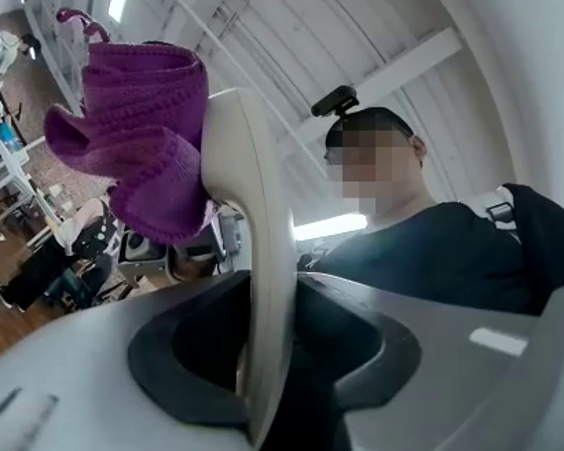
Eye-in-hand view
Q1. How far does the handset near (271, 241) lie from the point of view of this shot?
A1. 3.6 in

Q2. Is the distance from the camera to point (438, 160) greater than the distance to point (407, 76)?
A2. yes

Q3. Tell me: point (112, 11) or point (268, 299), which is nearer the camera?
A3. point (268, 299)

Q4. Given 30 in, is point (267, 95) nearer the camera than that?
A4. no

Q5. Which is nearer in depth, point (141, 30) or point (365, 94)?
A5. point (365, 94)

